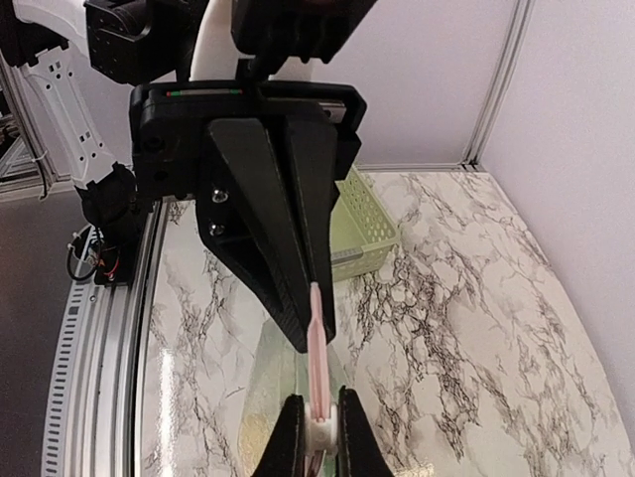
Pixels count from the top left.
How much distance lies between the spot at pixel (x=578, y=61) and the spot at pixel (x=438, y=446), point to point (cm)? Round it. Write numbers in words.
Sixty-six centimetres
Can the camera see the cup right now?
No
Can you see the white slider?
Yes
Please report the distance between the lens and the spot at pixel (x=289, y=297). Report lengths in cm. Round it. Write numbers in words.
Eleven centimetres
